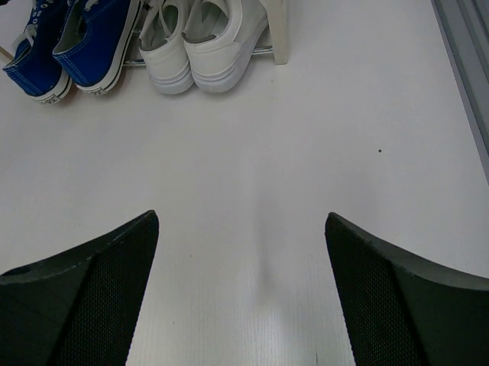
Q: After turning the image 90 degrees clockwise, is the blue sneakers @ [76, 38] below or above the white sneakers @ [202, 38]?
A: Above.
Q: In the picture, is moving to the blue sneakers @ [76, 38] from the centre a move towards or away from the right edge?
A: Away from.
